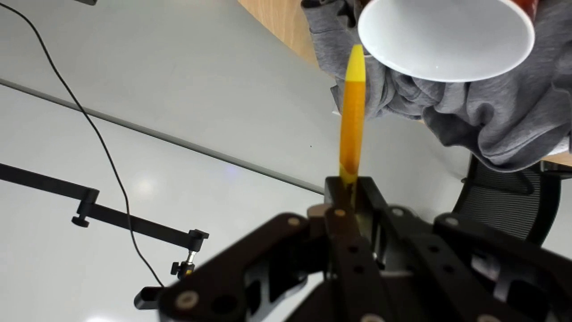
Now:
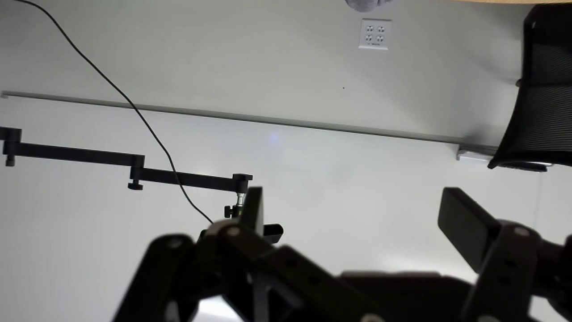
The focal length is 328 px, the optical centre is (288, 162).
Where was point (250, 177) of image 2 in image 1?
[206, 235]
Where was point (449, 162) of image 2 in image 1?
hidden
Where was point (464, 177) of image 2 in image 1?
hidden
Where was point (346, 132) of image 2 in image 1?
[305, 188]
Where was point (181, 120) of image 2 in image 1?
[143, 139]
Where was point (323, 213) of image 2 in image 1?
hidden
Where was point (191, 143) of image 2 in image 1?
[147, 166]
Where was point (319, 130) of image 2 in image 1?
[279, 181]
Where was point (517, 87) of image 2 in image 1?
[462, 183]
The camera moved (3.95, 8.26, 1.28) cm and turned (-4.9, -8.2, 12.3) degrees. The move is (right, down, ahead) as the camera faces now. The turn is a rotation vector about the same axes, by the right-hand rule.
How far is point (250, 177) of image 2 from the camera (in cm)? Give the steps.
Same point in image 1: (206, 235)
Lens distortion: small
Without the rotation = (206, 235) rotated by (4.9, 8.2, -12.3) degrees = (269, 215)
Parallax in y = 215 - 177 = 38 px
Pixels from centre = 215 - 162 = 53 px
Depth = (focal length · move down - pixels from centre · move ahead) / parallax = (328 · 8.26 - 53 · 1.28) / 38 = (2709.28 - 67.84) / 38 = 2641.44 / 38 = 69.5 cm
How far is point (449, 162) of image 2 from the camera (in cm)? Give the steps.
Same point in image 1: hidden, so can't triangulate
Depth by eye ≈ 136.3 cm
